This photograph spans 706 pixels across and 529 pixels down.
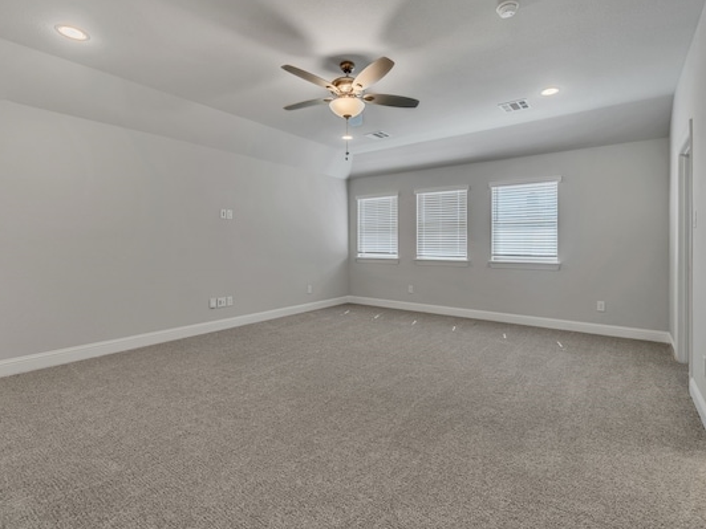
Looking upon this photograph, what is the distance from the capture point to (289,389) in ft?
10.4

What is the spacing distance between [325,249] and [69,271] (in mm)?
3853

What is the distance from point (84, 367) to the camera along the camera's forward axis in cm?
380

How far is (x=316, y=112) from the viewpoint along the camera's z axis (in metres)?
4.51

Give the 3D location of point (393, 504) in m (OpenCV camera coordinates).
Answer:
(0.19, 1.11, 1.73)

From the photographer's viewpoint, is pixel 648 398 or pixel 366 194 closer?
pixel 648 398

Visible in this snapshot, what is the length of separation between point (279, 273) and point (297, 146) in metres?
2.02

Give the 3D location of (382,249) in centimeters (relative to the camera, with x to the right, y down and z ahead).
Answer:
(58, -27, 710)

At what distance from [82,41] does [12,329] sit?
266cm

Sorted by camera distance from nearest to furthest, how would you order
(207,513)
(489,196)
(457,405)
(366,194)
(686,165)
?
(207,513), (457,405), (686,165), (489,196), (366,194)

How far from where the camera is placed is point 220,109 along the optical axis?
4.44 m

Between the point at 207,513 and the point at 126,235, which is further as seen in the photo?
the point at 126,235

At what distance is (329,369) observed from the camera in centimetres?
366

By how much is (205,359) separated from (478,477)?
3022 mm

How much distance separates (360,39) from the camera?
2.82 meters

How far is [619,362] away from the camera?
368cm

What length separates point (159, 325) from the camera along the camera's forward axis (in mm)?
4715

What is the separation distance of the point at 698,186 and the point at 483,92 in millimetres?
2033

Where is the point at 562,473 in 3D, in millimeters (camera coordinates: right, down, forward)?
(1092, 1093, 1915)

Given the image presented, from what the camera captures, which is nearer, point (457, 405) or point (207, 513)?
point (207, 513)

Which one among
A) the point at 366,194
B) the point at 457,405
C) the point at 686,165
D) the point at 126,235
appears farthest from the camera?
the point at 366,194

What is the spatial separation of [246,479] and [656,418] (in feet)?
8.83

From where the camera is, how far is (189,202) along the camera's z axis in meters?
4.98
